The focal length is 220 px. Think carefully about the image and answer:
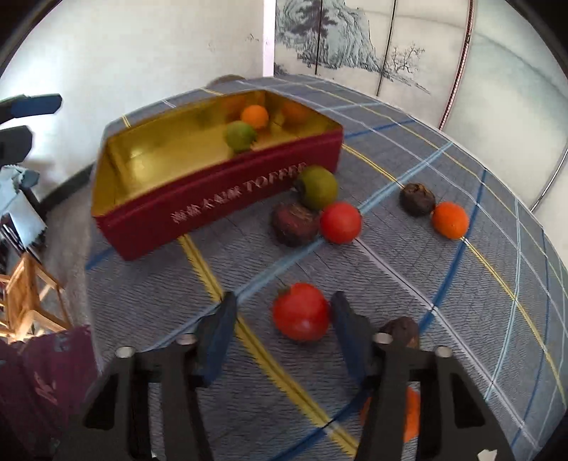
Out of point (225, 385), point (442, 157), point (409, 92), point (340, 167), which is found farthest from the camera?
point (409, 92)

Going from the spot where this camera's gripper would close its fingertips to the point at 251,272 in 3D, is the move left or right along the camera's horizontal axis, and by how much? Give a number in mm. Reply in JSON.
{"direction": "left", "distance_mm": 22}

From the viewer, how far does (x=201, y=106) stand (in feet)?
0.795

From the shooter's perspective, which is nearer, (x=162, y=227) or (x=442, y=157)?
(x=162, y=227)

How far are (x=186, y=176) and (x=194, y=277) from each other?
0.069 metres

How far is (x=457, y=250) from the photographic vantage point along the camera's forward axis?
16.7 centimetres

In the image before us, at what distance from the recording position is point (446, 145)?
13.09 inches

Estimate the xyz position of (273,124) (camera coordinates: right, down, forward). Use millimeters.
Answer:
(-13, -169, 285)

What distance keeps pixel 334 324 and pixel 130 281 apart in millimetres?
146

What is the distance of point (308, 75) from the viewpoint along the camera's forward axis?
0.589 meters

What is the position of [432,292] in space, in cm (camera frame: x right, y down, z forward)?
(11.9, 4.1, 14.0)

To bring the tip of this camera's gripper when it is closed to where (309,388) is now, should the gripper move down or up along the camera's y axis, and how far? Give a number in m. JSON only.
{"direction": "down", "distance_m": 0.047}

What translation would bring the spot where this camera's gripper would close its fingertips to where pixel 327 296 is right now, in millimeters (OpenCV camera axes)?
(29, 0, 9)

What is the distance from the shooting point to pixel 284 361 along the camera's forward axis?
0.112m

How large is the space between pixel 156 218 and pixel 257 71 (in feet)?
6.329

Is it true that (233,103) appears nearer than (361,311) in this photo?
No

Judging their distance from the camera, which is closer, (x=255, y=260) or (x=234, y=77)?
(x=255, y=260)

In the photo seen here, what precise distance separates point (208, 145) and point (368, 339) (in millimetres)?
268

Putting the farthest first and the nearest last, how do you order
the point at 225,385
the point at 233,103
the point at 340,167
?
1. the point at 233,103
2. the point at 340,167
3. the point at 225,385

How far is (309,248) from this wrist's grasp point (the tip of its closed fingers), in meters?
0.048

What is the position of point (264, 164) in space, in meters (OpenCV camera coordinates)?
(-0.014, -0.059, 0.161)

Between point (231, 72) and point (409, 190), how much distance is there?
5.947 ft

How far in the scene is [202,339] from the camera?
7.4 cm

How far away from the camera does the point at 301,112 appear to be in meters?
0.229

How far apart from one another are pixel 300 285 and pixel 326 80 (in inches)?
27.37

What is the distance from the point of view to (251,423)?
8.8cm

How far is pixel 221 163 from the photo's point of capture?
0.139 m
